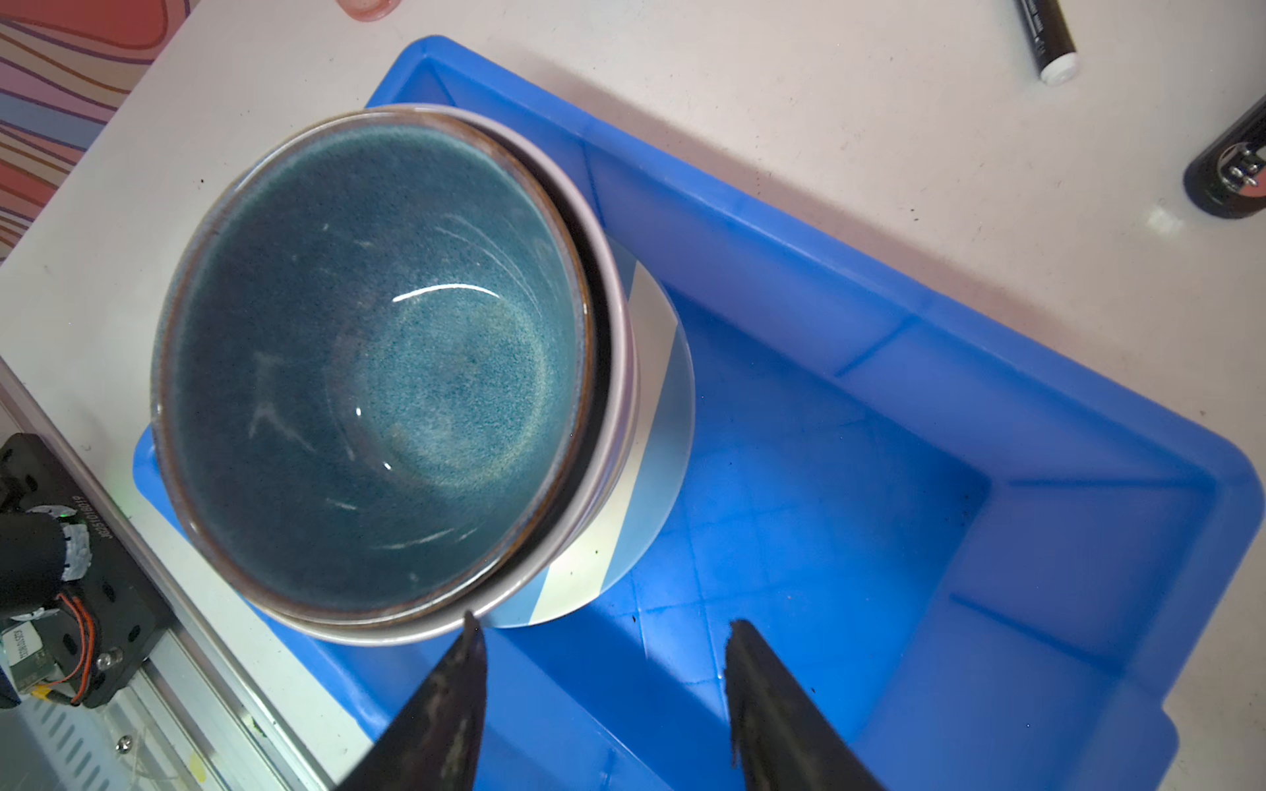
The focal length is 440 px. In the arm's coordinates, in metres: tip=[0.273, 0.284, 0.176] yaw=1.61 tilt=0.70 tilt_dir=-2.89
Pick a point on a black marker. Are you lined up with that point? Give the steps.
Black marker: at (1052, 45)
Where the gripper would land if lowered straight down: (651, 552)
Error right in the picture ≈ 0.232 m
Error up in the picture ≈ 0.259 m
Picture right, in the arm's axes = (cos(yaw), sin(yaw)) = (cos(1.61), sin(1.61)) = (-0.039, 0.999)
Picture up, in the arm's axes = (-sin(yaw), cos(yaw)) = (-0.999, -0.039)
Move = error right · picture right + error up · picture up = 0.232 · (-0.039, 0.999) + 0.259 · (-0.999, -0.039) = (-0.268, 0.222) m
Goal = tip + move = (0.273, 0.284) + (-0.268, 0.222) = (0.005, 0.506) m
Length of the move = √((-0.268)² + 0.222²) = 0.348 m
Lined up (within 0.02 m)? 0.348 ≥ 0.02, so no
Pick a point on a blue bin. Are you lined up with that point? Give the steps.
Blue bin: at (973, 531)
Where the gripper would land if lowered straight down: (651, 552)
Error right in the picture ≈ 0.162 m
Error up in the picture ≈ 0.012 m
Picture right, in the arm's axes = (cos(yaw), sin(yaw)) = (cos(1.61), sin(1.61)) = (-0.039, 0.999)
Picture up, in the arm's axes = (-sin(yaw), cos(yaw)) = (-0.999, -0.039)
Move = error right · picture right + error up · picture up = 0.162 · (-0.039, 0.999) + 0.012 · (-0.999, -0.039) = (-0.018, 0.161) m
Goal = tip + move = (0.273, 0.284) + (-0.018, 0.161) = (0.255, 0.445) m
Length of the move = √((-0.018)² + 0.161²) = 0.162 m
Lined up (within 0.02 m)? 0.162 ≥ 0.02, so no
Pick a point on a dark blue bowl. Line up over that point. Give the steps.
Dark blue bowl: at (376, 344)
Where the gripper would land if lowered straight down: (651, 552)
Error right in the picture ≈ -0.109 m
Error up in the picture ≈ 0.089 m
Picture right, in the arm's axes = (cos(yaw), sin(yaw)) = (cos(1.61), sin(1.61)) = (-0.039, 0.999)
Picture up, in the arm's axes = (-sin(yaw), cos(yaw)) = (-0.999, -0.039)
Move = error right · picture right + error up · picture up = -0.109 · (-0.039, 0.999) + 0.089 · (-0.999, -0.039) = (-0.085, -0.112) m
Goal = tip + move = (0.273, 0.284) + (-0.085, -0.112) = (0.188, 0.172) m
Length of the move = √((-0.085)² + (-0.112)²) = 0.141 m
Lined up before moving (within 0.02 m)? 0.141 ≥ 0.02, so no
